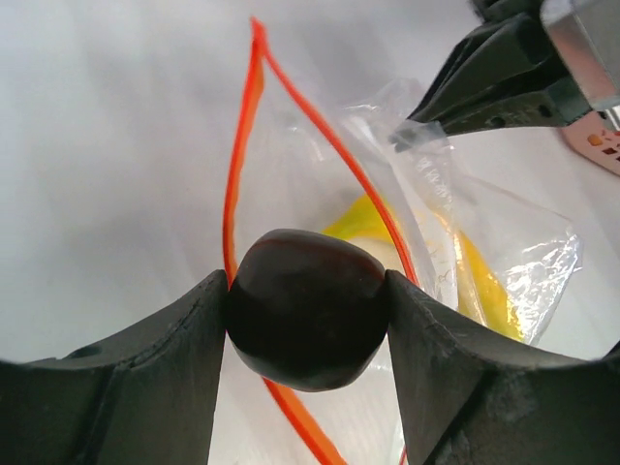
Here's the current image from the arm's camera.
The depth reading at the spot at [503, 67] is 7.2 inches.
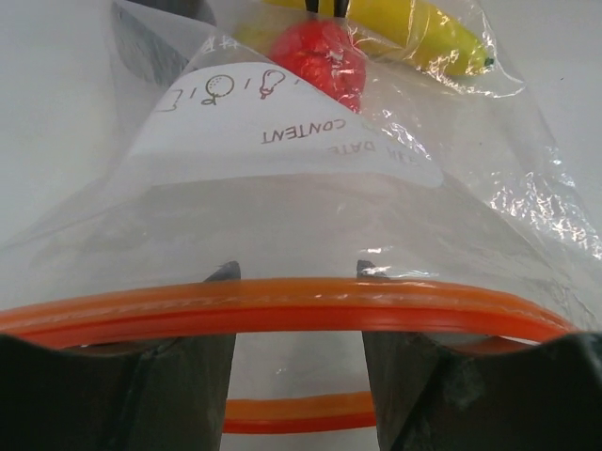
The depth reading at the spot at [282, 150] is 4.8 inches.
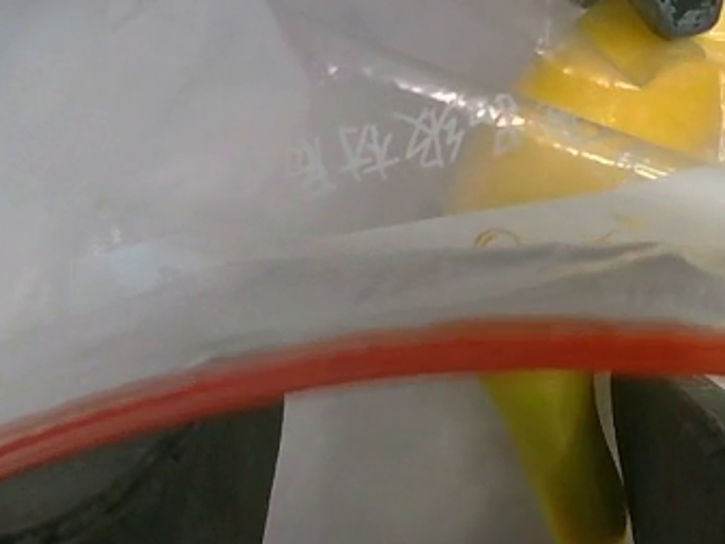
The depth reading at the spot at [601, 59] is 6.0 inches.
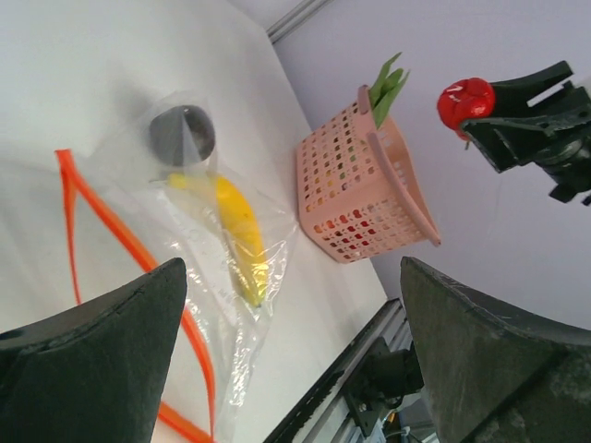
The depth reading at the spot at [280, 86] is 31.2 inches.
